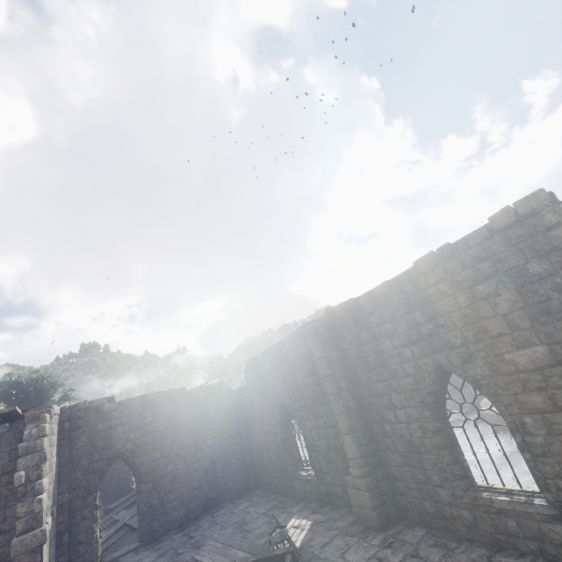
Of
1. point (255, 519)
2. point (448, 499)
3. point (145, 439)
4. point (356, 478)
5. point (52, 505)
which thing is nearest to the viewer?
point (448, 499)

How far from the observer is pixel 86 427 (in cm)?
1383

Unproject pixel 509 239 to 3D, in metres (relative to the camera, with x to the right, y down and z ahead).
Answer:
(5.06, -0.92, 6.21)

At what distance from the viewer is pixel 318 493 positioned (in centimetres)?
1191

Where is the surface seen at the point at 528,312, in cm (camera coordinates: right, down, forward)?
(531, 67, 604)

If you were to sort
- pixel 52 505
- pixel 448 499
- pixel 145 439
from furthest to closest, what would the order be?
pixel 145 439 → pixel 52 505 → pixel 448 499

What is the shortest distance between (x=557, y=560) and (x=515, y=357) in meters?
4.13

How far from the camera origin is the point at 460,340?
7.12 m

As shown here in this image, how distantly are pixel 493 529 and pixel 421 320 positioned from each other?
201 inches

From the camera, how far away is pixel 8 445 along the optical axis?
1230 cm

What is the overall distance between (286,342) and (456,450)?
737 centimetres

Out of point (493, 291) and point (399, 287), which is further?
point (399, 287)

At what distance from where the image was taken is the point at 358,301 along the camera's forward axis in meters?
9.70

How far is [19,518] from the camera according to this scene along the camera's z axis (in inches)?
328

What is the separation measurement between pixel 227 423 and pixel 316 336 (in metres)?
10.3

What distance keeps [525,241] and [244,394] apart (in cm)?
1567

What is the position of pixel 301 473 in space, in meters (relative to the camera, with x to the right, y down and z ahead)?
(0.95, 8.85, 12.90)

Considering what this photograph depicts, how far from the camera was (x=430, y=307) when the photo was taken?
7.70m

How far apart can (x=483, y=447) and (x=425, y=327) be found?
2512 centimetres

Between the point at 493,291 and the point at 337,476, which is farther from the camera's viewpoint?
the point at 337,476

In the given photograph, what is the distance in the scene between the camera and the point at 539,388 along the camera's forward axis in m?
5.90

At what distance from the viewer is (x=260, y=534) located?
10859mm

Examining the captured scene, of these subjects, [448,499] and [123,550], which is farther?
[123,550]
